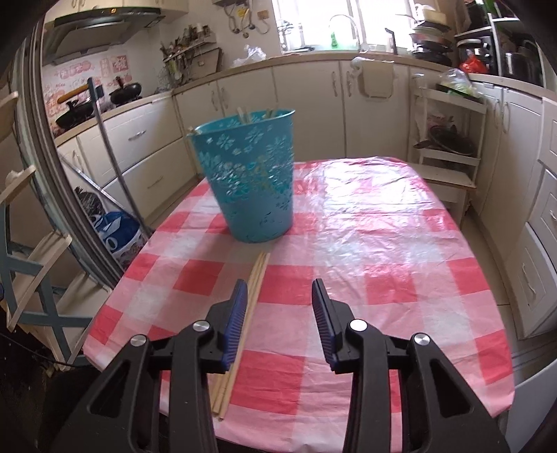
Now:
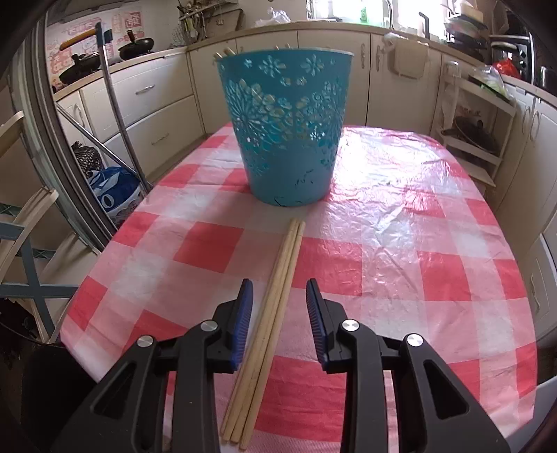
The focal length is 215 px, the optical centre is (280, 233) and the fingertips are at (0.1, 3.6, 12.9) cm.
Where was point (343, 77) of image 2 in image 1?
[285, 135]
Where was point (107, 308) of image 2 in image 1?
[123, 326]
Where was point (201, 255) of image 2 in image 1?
[193, 283]
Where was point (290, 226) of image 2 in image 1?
[258, 257]
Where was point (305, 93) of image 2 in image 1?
[252, 158]
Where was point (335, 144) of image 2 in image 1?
[288, 188]
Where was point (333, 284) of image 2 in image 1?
[289, 297]
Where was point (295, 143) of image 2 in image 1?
[253, 194]
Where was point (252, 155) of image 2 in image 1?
[224, 205]
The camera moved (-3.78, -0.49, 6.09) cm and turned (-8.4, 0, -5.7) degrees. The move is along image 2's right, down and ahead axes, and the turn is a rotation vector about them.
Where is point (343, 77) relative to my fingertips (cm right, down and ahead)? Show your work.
Same point in image 1: (285, 135)
Lens distortion: too large to triangulate
Estimated depth: about 14.0 cm
Right of the camera: about 5.4 cm
Down from the camera: about -13.2 cm
From the fingertips = (right, down, depth) - fingertips = (5.4, -13.2, 14.0) - (0.1, 3.6, 12.9) = (5.3, -16.8, 1.1) cm
If I closed now, would that point be between the fingertips? no
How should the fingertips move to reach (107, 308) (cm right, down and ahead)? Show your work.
Same point in image 1: (123, 326)
Lens distortion: too large to triangulate
Estimated depth: about 14.3 cm
Right of the camera: about -16.2 cm
Down from the camera: about 7.0 cm
From the fingertips = (right, down, depth) - fingertips = (-16.2, 7.0, 14.3) - (0.1, 3.6, 12.9) = (-16.3, 3.4, 1.4) cm
If I closed now, would that point be between the fingertips? no
